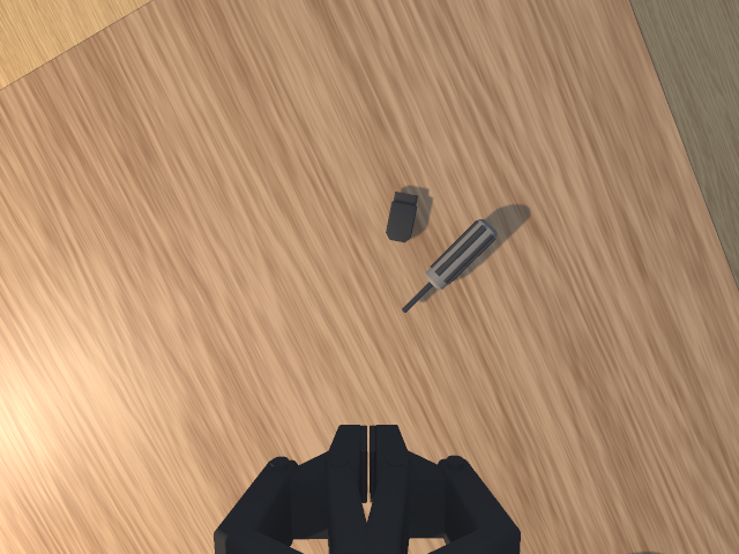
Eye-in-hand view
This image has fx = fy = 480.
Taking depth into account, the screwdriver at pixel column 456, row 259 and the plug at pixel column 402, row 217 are 6.3 centimeters apart.
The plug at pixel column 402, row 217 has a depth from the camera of 43.9 centimeters.
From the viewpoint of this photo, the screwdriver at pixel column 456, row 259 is 42.8 centimeters away.
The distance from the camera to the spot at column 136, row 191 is 46.8 centimeters.
